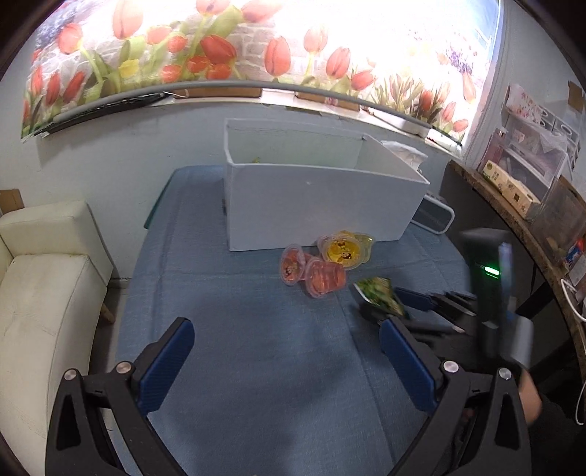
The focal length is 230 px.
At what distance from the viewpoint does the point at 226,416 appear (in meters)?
0.150

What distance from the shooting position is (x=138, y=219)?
0.590m

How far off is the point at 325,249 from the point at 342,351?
0.114 metres

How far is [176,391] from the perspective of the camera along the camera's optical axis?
0.155m

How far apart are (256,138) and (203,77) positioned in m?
0.209

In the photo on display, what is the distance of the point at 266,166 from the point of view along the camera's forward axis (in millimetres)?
207

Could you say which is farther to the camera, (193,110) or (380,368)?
(193,110)

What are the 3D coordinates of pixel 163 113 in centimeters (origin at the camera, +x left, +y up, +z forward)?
(30.1, 33.5, 39.9)

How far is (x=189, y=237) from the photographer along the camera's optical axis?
286mm

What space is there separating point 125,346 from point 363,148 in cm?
51.8

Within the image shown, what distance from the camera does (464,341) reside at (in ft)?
0.401

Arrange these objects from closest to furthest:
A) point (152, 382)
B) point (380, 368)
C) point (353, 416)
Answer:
1. point (152, 382)
2. point (353, 416)
3. point (380, 368)

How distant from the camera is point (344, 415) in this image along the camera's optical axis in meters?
0.165

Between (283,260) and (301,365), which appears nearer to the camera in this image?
(301,365)

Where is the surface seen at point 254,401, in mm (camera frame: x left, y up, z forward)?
(30, -129, 165)

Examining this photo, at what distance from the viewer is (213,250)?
0.278 m

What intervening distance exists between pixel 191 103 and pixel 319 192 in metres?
0.415

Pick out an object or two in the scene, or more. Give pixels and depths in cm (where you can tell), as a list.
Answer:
- wooden shelf (505, 208)
- blue-covered table (256, 348): 20.2 cm
- cream sofa (44, 274)
